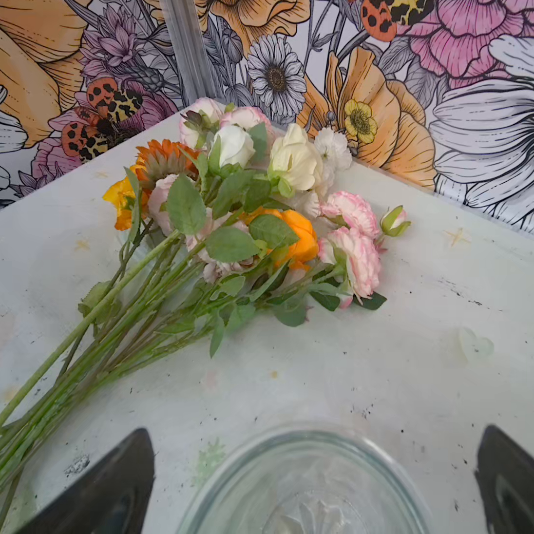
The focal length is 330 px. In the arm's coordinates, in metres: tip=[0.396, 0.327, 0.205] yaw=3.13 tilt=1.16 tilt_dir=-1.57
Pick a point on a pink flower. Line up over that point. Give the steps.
Pink flower: pixel (348, 206)
Where the gripper would land: (318, 511)
Gap right in the picture ≈ 0.036 m
Gap up in the picture ≈ 0.250 m
Picture right, in the arm's axes = (cos(yaw), sin(yaw)) = (cos(3.13), sin(3.13)) = (-1.000, 0.012)
Picture up, in the arm's axes = (-sin(yaw), cos(yaw)) = (-0.012, -1.000)
Move = gap right × picture right + gap up × picture up = 0.036 × (-1.000, 0.012) + 0.250 × (-0.012, -1.000) = (-0.039, -0.250) m
Goal = tip + move = (0.396, 0.327) + (-0.039, -0.250) = (0.357, 0.077) m
Distance to move = √((-0.039)² + (-0.250)²) = 0.253 m
Lined up before the move (within 0.02 m)? 0.253 ≥ 0.02, so no
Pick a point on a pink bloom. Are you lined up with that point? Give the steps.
Pink bloom: pixel (364, 267)
Where the gripper would land: (318, 511)
Gap right in the picture ≈ 0.046 m
Gap up in the picture ≈ 0.172 m
Picture right, in the arm's axes = (cos(yaw), sin(yaw)) = (cos(3.13), sin(3.13)) = (-1.000, 0.012)
Picture up, in the arm's axes = (-sin(yaw), cos(yaw)) = (-0.012, -1.000)
Move = gap right × picture right + gap up × picture up = 0.046 × (-1.000, 0.012) + 0.172 × (-0.012, -1.000) = (-0.048, -0.171) m
Goal = tip + move = (0.396, 0.327) + (-0.048, -0.171) = (0.348, 0.156) m
Distance to move = √((-0.048)² + (-0.171)²) = 0.178 m
Lined up (within 0.02 m)? 0.178 ≥ 0.02, so no
